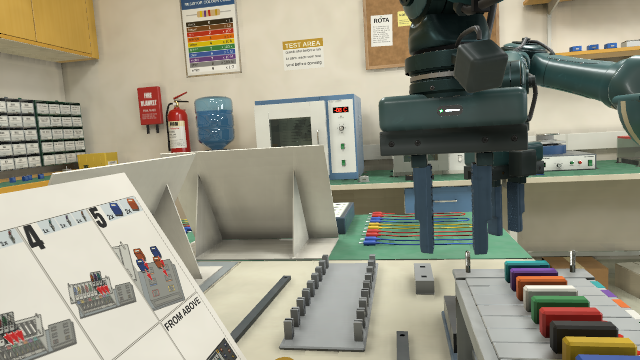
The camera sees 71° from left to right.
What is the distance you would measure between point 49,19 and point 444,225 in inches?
120.82

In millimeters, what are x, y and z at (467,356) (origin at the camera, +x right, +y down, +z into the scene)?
(176, 211, 532)

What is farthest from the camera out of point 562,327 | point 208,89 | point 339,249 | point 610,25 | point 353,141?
point 208,89

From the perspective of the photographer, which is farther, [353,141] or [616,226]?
[616,226]

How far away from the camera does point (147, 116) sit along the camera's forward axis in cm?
347.7

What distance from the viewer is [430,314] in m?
0.704

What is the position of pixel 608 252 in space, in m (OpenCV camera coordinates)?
(1.933, 0.486, 2.984)

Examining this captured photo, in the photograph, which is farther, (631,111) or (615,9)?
(615,9)

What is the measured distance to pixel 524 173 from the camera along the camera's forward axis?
0.614m

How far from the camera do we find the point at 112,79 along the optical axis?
3.535 m

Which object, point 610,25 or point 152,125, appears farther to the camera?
point 152,125

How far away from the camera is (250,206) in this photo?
1192 mm

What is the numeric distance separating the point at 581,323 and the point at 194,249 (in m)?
1.010

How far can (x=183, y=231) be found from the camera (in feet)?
3.069

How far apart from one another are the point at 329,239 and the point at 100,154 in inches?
104.66

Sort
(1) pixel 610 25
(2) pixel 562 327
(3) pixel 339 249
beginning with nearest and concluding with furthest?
(2) pixel 562 327, (3) pixel 339 249, (1) pixel 610 25

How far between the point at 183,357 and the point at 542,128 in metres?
3.110

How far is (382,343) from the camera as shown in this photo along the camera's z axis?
620 mm

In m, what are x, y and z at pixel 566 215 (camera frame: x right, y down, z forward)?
(1.695, 0.244, 3.063)

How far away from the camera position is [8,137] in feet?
9.485

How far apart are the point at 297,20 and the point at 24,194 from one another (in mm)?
3076

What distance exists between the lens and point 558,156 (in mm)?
2534

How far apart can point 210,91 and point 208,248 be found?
2443 mm
